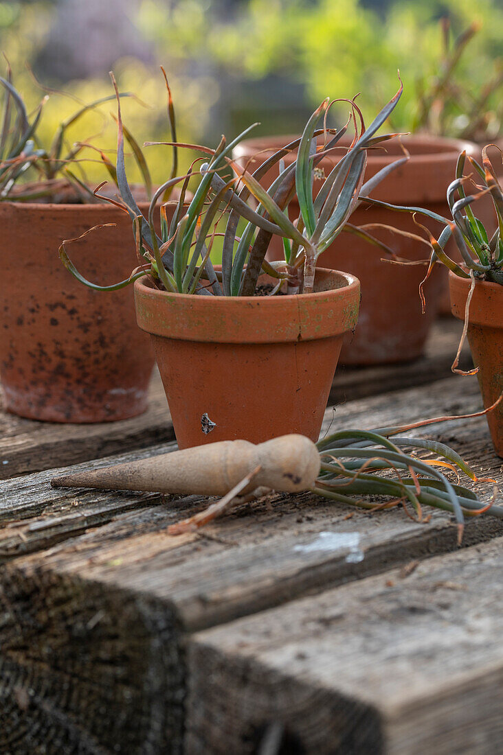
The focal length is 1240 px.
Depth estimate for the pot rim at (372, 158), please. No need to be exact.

Its depth is about 75 centimeters.

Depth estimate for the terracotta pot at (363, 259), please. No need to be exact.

Its depth is about 75 centimeters.

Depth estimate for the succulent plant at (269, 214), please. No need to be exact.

Its depth is about 55 centimeters.

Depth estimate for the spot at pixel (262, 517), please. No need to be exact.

Its depth is about 52 centimeters.

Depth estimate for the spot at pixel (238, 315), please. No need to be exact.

Its depth is about 53 centimeters.

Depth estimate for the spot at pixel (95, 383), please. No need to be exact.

Its depth is about 67 centimeters.

